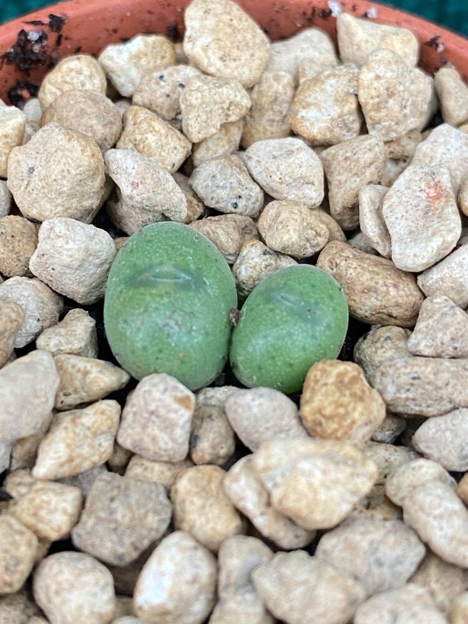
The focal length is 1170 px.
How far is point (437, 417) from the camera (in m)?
0.099
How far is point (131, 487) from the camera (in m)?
0.093
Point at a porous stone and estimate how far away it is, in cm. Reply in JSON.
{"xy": [422, 217], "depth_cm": 10.7}
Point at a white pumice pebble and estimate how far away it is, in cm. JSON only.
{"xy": [158, 419], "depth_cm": 9.4}
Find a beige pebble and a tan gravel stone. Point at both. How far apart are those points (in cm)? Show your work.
Beige pebble: pixel (327, 478), depth: about 9.0 cm
Tan gravel stone: pixel (373, 286), depth: about 10.6 cm
Offset across the image: about 1.6 cm
Depth offset = 10.6 - 9.0 = 1.6 cm
Straight-line distance = sqrt(offset across the image^2 + depth offset^2) = sqrt(1.6^2 + 1.6^2) = 2.3 cm
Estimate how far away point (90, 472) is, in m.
0.097
